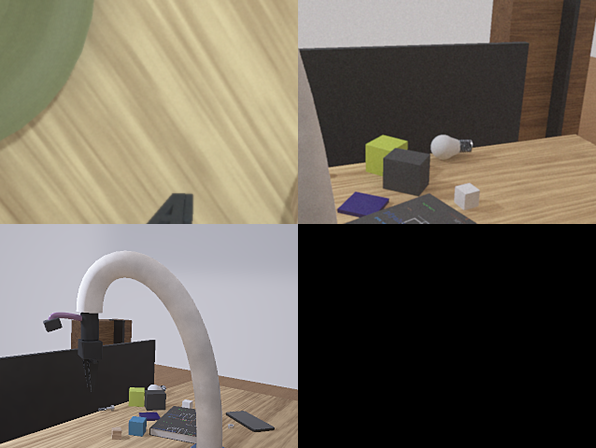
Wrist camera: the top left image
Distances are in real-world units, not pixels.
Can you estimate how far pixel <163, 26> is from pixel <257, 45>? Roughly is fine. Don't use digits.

Five centimetres

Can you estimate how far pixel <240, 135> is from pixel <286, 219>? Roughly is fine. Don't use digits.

Six centimetres

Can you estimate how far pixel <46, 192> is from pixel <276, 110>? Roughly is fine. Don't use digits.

Fourteen centimetres

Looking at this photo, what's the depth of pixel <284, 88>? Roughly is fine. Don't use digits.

Thirty centimetres

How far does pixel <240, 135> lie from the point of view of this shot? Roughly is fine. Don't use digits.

Thirty-one centimetres

